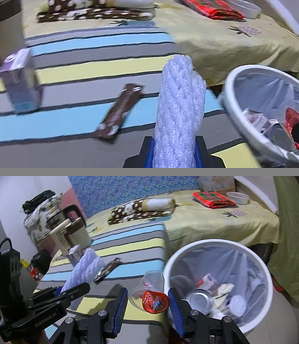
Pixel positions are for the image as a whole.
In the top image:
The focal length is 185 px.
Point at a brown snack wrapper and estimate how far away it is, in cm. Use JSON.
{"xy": [120, 110], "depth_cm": 21.2}
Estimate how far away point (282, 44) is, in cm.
77.4
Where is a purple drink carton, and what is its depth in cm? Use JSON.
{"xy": [21, 84], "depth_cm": 16.1}
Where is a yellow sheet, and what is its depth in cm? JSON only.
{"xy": [222, 33], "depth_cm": 69.0}
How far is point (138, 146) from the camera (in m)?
0.188
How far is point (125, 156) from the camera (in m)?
0.176
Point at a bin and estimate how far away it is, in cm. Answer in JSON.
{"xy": [234, 110], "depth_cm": 24.6}
